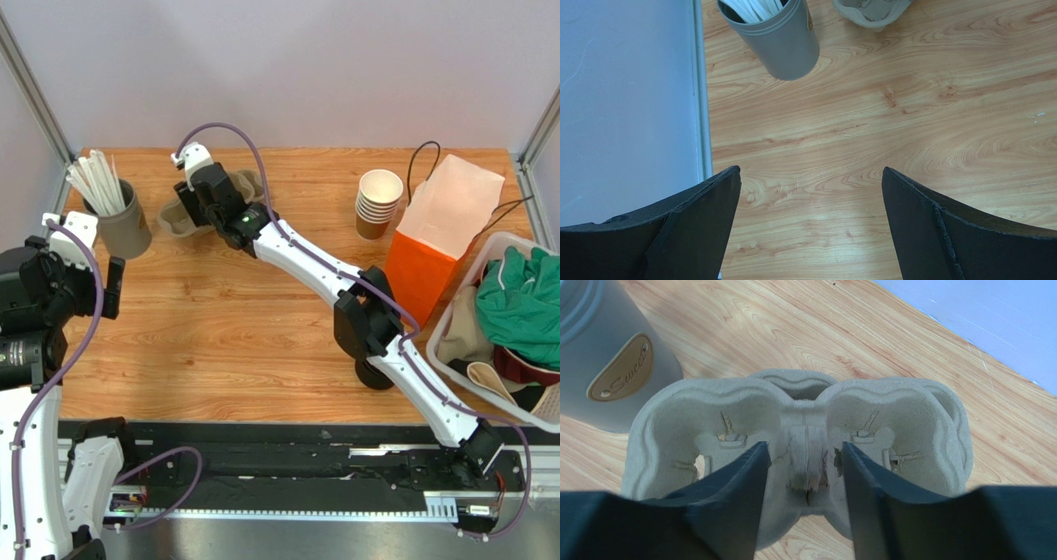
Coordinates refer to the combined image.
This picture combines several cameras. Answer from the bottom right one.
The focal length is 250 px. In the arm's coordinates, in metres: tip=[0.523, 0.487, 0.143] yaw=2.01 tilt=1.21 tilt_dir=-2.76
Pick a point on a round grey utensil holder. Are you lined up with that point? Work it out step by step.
Round grey utensil holder: at (583, 350)
Where the gripper would land if lowered straight down: (803, 447)
Gap right in the image: about -0.126 m
Gap up in the image: about 0.051 m
Image right, in the arm's axes = (cos(yaw), sin(yaw)) = (cos(2.01), sin(2.01)) = (-0.425, 0.905)
Image up, in the arm's axes = (-sin(yaw), cos(yaw)) = (-0.905, -0.425)
Move = gap right * image right + gap up * image up = -0.126 * (-0.425, 0.905) + 0.051 * (-0.905, -0.425) = (0.007, -0.136) m
Target = tip + move = (0.523, 0.487) + (0.007, -0.136) = (0.530, 0.351) m
Length of the move = sqrt(0.007^2 + (-0.136)^2) = 0.136 m
Lined up (within 0.02 m)? 0.136 >= 0.02, so no
